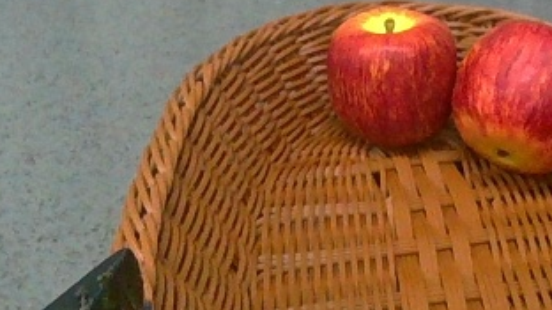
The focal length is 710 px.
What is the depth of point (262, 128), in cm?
36.9
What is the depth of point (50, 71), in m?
0.476
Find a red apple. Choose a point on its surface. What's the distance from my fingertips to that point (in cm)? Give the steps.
Where the fingertips would meet: at (424, 261), depth: about 10.2 cm
Red apple: at (391, 55), depth: about 33.8 cm
Ahead = object depth - fingertip depth = 33.8 - 10.2 = 23.6 cm
Right of the fingertips: about 0.5 cm
Down from the fingertips: about -4.8 cm
Total distance = sqrt(ahead^2 + right^2 + down^2) = sqrt(23.6^2 + 0.5^2 + (-4.8)^2) = 24.1 cm
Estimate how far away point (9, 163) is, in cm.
38.2
